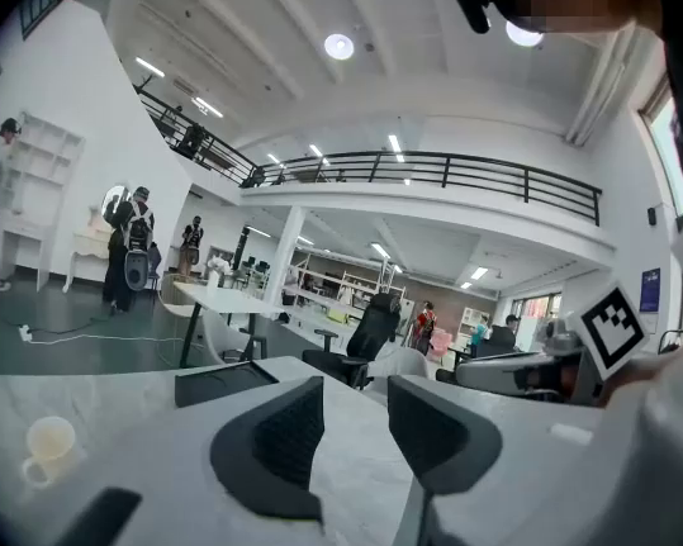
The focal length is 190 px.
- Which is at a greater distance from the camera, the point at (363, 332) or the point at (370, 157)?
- the point at (370, 157)
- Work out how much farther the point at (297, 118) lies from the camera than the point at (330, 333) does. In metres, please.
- 2.88 meters
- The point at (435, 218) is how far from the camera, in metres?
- 2.43 meters
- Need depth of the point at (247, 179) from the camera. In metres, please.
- 5.08 meters
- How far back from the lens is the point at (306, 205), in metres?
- 3.66 meters
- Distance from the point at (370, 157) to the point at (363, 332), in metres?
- 3.65 meters
